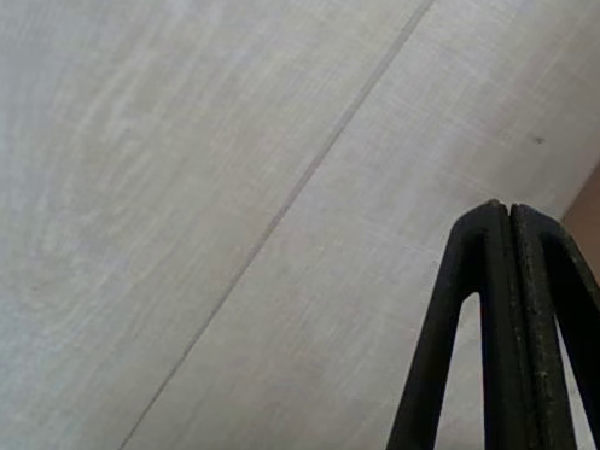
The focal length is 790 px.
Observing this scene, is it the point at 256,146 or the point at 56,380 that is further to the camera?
the point at 56,380

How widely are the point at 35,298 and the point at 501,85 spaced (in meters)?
0.242

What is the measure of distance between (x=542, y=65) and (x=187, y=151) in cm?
14.8

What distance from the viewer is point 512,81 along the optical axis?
304mm

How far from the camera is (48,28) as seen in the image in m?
0.307

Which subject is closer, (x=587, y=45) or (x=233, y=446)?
(x=587, y=45)

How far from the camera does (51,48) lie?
1.027ft

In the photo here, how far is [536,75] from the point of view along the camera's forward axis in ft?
0.989

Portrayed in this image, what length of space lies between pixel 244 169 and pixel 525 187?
0.121 m

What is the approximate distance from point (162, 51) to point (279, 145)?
0.058m

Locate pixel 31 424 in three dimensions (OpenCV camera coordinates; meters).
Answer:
(-0.148, 0.112, 0.466)

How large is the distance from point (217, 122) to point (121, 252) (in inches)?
3.45

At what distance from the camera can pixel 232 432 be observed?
461 millimetres

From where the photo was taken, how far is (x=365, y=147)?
0.329 meters

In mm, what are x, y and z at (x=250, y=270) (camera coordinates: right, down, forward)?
(-22, 22, 378)

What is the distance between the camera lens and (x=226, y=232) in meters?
0.364

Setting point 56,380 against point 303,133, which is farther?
point 56,380

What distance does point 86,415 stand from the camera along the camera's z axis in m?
0.457

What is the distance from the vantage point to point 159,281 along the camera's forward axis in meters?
0.387

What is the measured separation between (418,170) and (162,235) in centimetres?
11.9

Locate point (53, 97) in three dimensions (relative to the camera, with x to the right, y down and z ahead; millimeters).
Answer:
(-93, -49, 326)
